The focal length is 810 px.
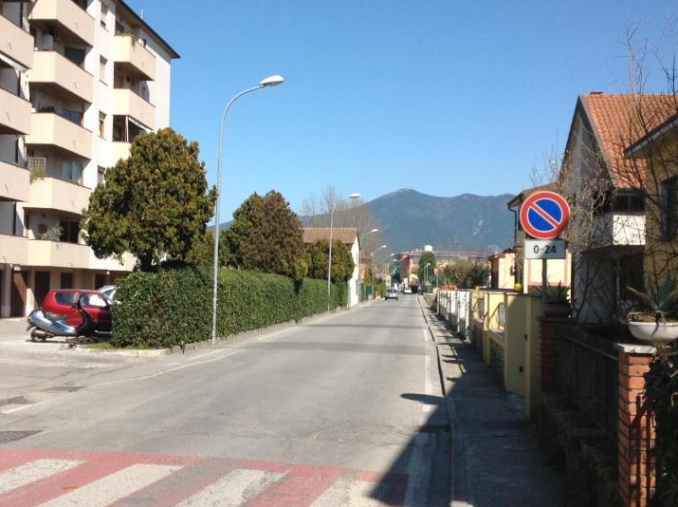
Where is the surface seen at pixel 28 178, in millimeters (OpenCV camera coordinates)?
(-13893, -3333, 35600)

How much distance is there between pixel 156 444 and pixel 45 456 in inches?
50.4

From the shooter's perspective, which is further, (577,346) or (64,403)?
(64,403)

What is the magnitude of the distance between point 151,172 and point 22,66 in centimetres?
1703

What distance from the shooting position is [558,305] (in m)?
9.99

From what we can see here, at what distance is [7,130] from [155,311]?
17.5 m

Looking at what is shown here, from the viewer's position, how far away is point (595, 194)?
19.1 meters

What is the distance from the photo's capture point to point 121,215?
21.4 m

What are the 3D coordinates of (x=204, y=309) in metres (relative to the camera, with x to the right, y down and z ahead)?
(-4.19, 1.76, 24.88)

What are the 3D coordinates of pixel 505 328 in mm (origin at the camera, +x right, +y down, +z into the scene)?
(2756, 1235, 13446)

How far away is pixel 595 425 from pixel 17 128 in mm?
32253

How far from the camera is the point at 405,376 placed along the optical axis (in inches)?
688

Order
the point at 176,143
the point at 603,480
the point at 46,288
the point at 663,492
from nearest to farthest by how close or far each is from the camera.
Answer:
1. the point at 663,492
2. the point at 603,480
3. the point at 176,143
4. the point at 46,288

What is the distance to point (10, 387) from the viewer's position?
13.9 meters

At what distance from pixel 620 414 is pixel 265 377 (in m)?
12.0

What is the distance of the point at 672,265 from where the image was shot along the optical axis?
418 inches

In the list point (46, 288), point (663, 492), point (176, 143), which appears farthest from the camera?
point (46, 288)

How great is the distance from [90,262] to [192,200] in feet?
68.9

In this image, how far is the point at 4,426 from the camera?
10.3 meters

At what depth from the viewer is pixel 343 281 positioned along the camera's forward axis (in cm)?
6924

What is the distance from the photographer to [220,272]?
27.1m

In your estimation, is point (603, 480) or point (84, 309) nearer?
point (603, 480)

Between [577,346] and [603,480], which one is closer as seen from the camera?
[603,480]
